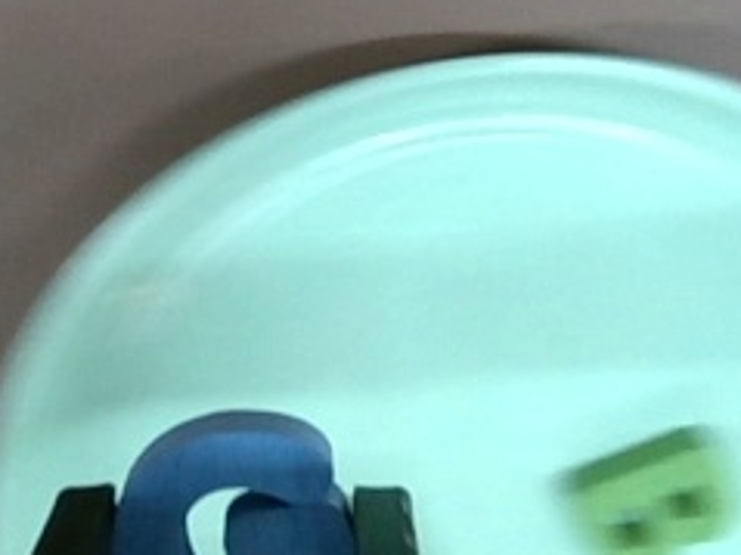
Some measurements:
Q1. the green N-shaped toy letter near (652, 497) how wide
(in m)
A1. 0.030 m

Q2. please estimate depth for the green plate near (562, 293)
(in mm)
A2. 232 mm

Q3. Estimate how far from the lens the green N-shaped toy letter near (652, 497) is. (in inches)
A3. 9.4 in

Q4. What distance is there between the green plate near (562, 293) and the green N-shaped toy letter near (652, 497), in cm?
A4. 4.7 cm

